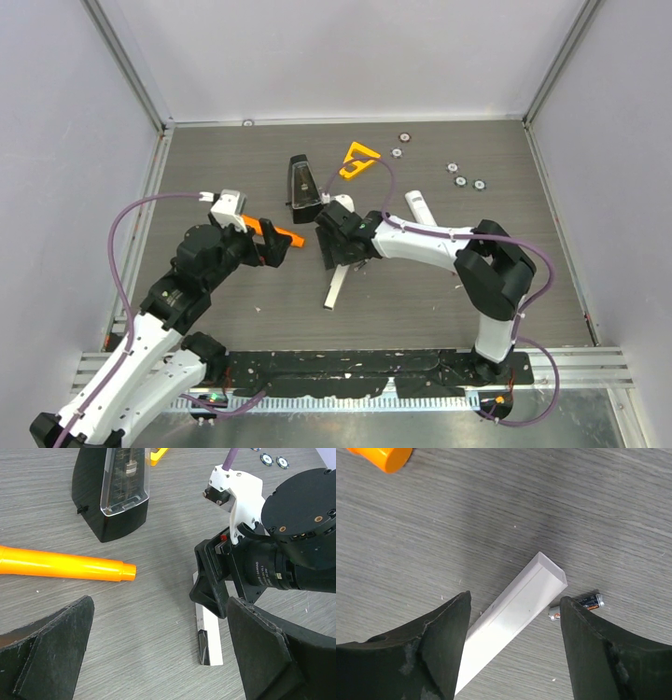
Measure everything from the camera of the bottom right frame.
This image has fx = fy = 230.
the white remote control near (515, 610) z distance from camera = 154 millimetres.
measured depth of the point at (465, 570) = 181 millimetres.
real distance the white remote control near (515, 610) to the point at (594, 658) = 78 millimetres.
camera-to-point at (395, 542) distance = 181 millimetres.
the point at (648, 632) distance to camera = 178 millimetres.
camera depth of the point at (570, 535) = 159 millimetres.
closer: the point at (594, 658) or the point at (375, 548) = The point at (594, 658).
